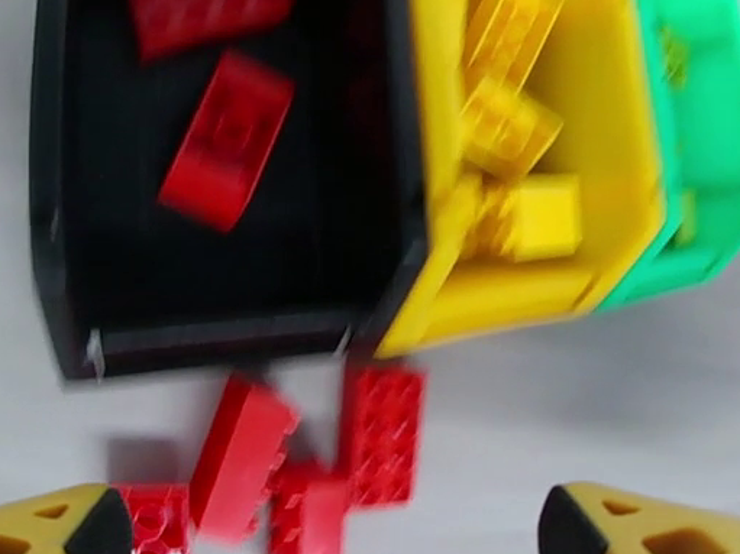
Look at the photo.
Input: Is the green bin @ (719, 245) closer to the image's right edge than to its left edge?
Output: Yes.
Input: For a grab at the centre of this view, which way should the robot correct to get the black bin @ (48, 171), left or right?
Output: Left.
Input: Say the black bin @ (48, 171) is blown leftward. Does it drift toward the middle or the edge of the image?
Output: The edge.
